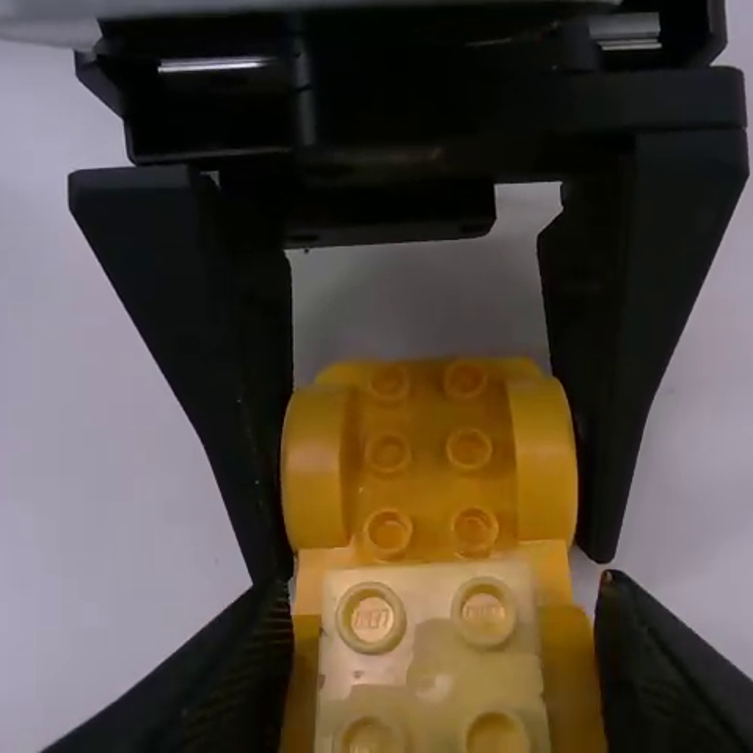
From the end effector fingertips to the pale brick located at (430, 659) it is 0.3 in.
